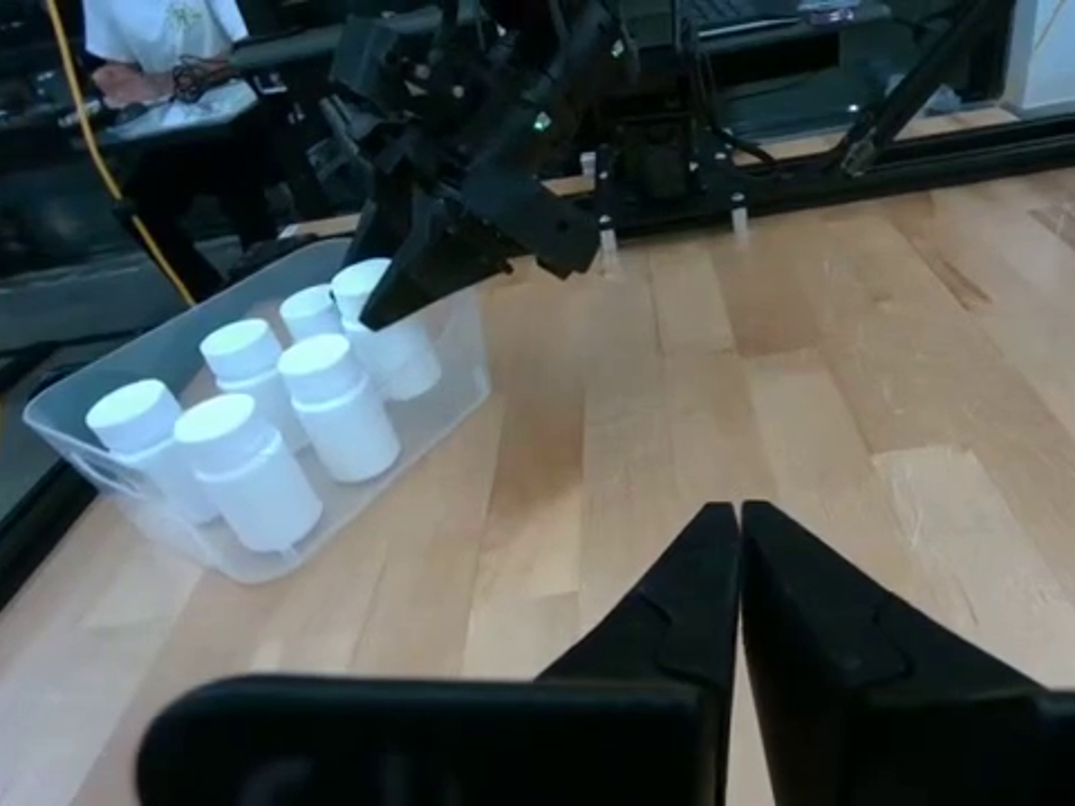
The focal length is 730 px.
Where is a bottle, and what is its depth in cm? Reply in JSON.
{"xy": [339, 406], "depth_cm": 35.4}
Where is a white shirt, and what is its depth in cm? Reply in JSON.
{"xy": [139, 32], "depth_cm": 180.9}
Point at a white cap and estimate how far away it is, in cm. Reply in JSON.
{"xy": [131, 417], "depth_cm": 33.8}
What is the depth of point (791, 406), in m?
0.382
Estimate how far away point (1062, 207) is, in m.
0.519
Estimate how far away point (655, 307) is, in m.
0.491
